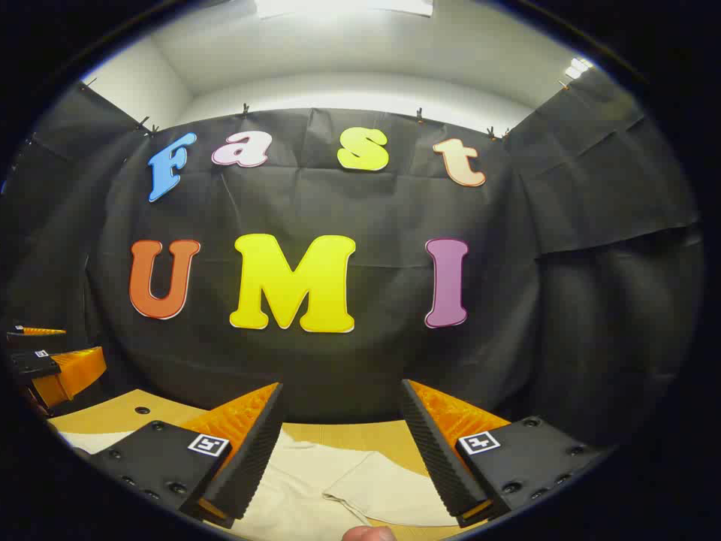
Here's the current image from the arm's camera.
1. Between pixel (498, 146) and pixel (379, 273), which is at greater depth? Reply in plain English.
Given pixel (498, 146) and pixel (379, 273), the farther one from the lens is pixel (498, 146).
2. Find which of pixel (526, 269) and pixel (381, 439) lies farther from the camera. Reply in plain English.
From the camera's viewpoint, the farther of pixel (526, 269) and pixel (381, 439) is pixel (526, 269).
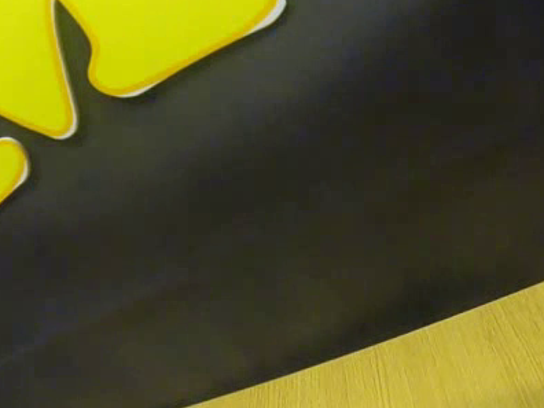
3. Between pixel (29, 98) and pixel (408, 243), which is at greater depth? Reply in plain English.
Given pixel (29, 98) and pixel (408, 243), the farther one from the lens is pixel (408, 243).
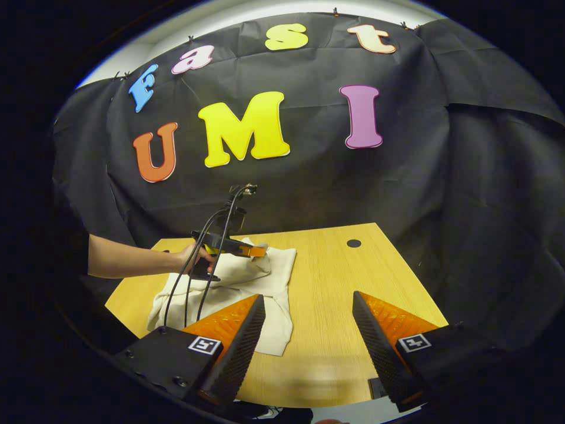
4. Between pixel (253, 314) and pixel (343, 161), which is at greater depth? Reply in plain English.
Given pixel (253, 314) and pixel (343, 161), the farther one from the lens is pixel (343, 161).
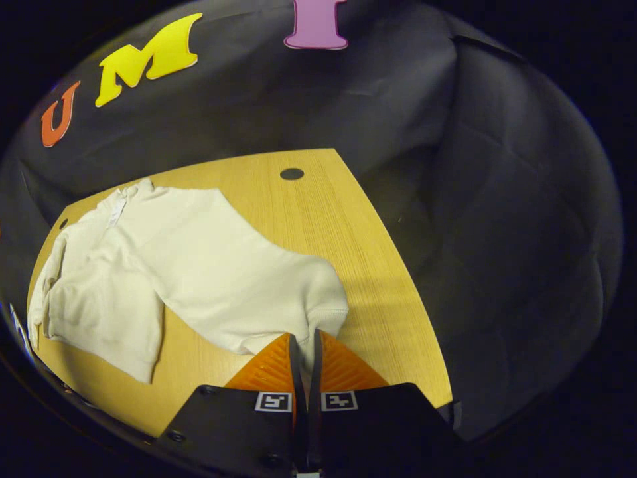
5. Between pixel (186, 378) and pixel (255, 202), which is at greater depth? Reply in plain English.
Given pixel (186, 378) and pixel (255, 202), the farther one from the lens is pixel (255, 202).
